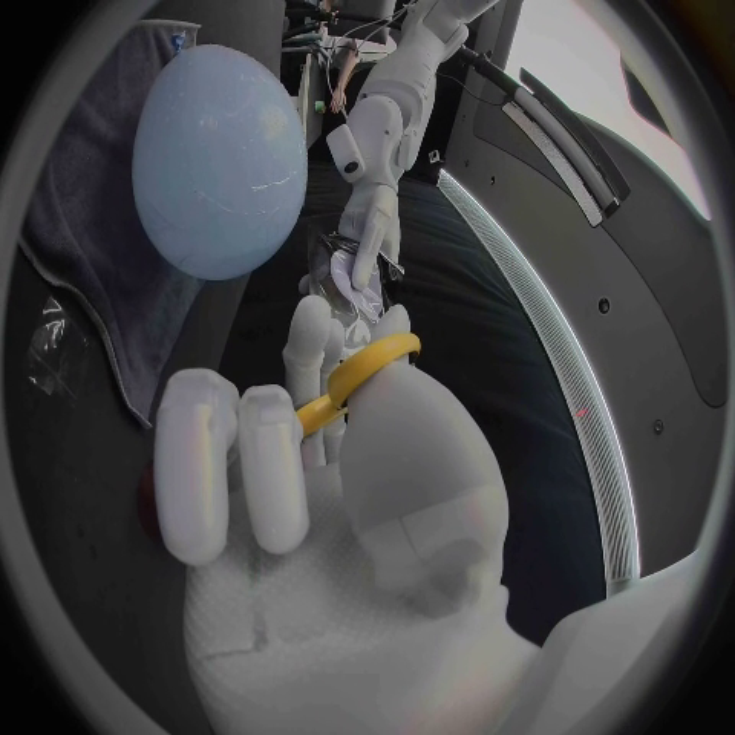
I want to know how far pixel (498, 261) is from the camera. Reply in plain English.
The camera is 60 inches from pixel (498, 261).
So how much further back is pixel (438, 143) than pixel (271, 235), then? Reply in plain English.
That's about 72 inches.
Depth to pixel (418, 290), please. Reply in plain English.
Close to 43 inches.
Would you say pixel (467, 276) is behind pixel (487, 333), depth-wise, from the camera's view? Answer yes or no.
yes
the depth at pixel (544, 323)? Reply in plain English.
Roughly 44 inches.
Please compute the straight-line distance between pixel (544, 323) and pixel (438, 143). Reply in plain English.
approx 91 inches
